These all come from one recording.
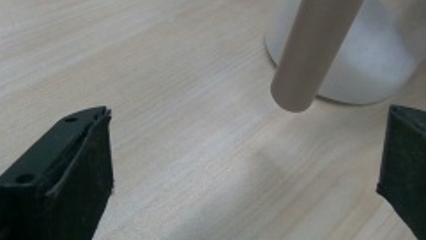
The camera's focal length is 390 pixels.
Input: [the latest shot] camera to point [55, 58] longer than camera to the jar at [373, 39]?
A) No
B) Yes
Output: B
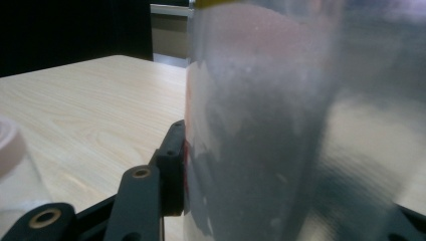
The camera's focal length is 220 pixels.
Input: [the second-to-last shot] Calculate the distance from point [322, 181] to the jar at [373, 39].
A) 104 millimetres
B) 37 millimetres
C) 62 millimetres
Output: C
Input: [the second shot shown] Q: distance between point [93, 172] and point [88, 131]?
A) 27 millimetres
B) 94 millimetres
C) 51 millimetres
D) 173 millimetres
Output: B
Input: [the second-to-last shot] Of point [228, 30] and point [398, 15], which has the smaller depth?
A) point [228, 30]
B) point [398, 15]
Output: B
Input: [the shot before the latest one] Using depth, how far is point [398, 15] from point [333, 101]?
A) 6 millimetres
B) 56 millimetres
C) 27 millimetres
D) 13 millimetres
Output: B
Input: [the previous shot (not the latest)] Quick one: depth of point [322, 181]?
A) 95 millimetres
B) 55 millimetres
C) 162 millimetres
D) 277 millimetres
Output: C
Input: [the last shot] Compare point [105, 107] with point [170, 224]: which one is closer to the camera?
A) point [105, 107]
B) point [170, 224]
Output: B
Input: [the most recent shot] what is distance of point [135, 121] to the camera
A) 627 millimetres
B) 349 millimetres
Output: B
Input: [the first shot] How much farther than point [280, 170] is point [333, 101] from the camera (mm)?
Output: 27 millimetres
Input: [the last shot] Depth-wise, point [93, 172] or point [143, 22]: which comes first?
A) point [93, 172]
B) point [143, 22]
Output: A
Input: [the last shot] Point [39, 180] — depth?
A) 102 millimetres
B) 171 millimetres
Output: B
